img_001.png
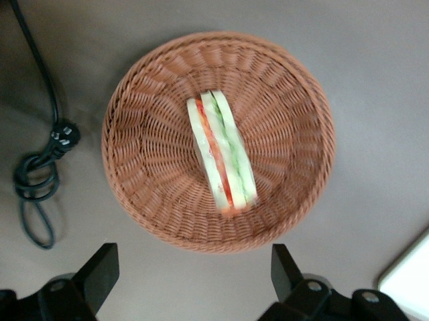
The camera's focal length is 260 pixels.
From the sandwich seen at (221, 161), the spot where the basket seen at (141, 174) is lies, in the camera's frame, 11.2 cm left, 1.7 cm down and 8.8 cm forward.
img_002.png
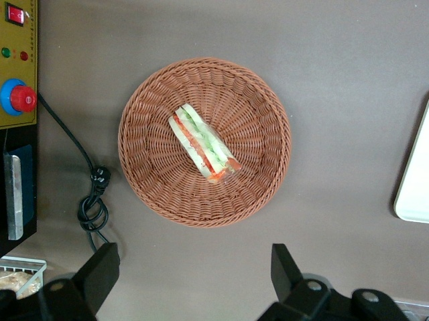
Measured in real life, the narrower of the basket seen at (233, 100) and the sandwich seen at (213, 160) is the sandwich.
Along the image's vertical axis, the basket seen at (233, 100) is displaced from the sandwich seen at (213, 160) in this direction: up.
